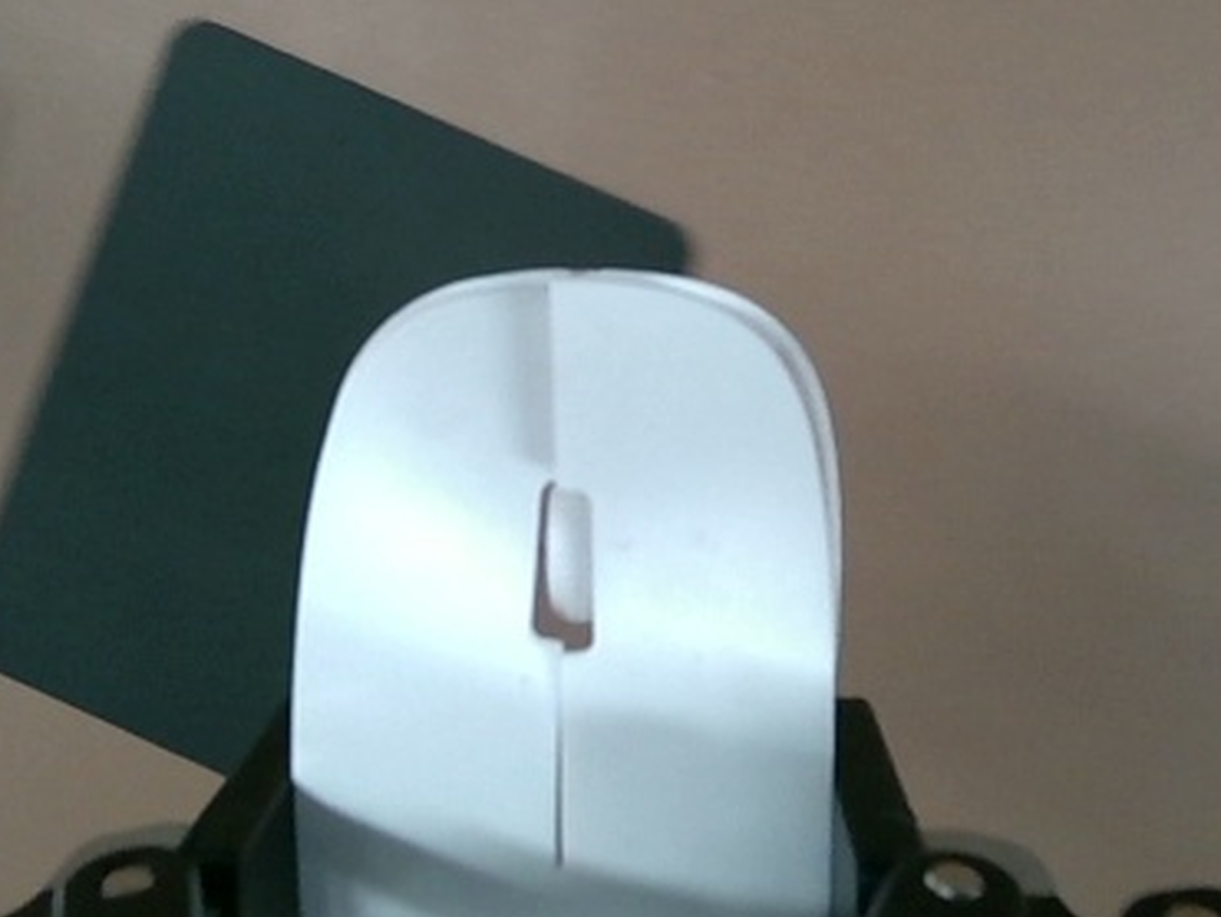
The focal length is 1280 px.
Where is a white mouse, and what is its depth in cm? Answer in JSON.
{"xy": [572, 565], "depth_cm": 13.3}
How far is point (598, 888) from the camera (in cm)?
13.6
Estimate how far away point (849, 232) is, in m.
0.36
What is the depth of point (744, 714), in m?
0.13
